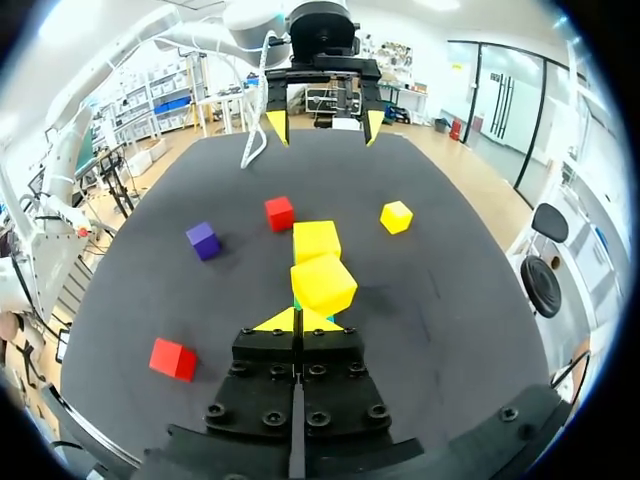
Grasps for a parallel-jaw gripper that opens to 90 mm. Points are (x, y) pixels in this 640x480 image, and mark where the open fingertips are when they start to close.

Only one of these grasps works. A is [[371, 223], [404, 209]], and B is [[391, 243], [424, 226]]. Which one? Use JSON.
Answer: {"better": "A", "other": "misses"}

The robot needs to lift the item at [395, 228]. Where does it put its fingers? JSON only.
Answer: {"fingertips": [[381, 209], [411, 232]]}

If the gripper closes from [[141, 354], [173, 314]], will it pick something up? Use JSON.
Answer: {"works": false, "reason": "misses"}

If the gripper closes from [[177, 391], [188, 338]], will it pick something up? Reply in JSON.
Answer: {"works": true}

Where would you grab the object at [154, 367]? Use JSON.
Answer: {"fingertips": [[161, 383], [198, 342]]}

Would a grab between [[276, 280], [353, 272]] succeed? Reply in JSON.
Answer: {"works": true}

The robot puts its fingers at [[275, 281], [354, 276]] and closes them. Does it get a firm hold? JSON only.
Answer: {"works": true}

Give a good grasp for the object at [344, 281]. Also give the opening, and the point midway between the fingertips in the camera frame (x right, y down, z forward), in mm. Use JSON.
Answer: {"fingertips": [[277, 253], [365, 316]], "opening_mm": 86, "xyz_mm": [8, 37, 153]}

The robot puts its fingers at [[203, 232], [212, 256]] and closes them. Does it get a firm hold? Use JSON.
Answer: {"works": true}

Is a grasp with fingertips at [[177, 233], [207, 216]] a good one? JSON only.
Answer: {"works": false, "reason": "misses"}

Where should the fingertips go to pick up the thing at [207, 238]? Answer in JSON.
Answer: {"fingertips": [[188, 255], [222, 235]]}

